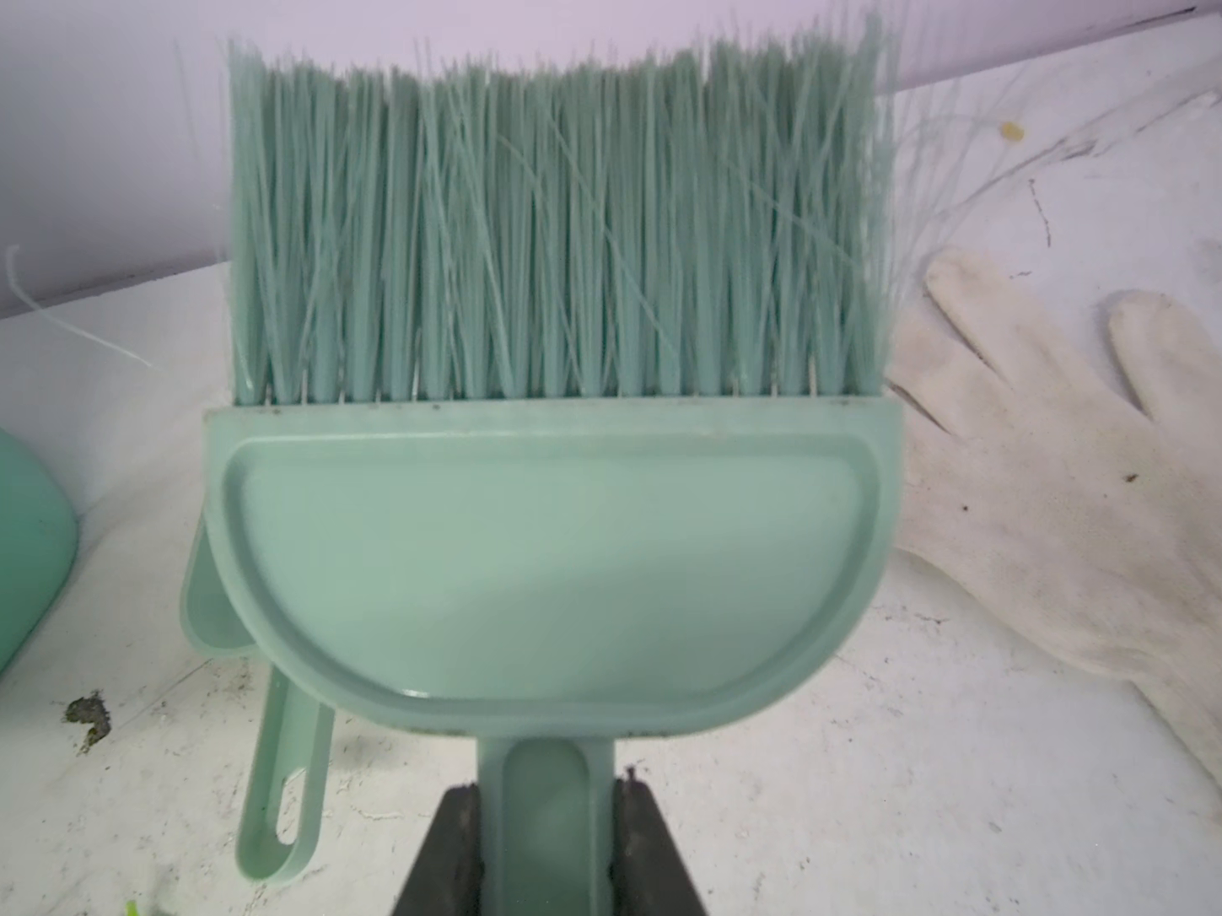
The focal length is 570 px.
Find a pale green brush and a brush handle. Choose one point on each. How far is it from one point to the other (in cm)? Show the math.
Pale green brush: pixel (565, 563), depth ≈ 9.4 cm
Brush handle: pixel (543, 778), depth ≈ 9.5 cm
Offset across the image ≈ 3.4 cm
Depth offset = 9.5 - 9.4 = 0.1 cm
Straight-line distance = √(offset across the image² + depth offset²) = √(3.4² + 0.1²) = 3.4 cm
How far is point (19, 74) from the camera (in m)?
0.311
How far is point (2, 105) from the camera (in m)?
0.325
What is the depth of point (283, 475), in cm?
9.6
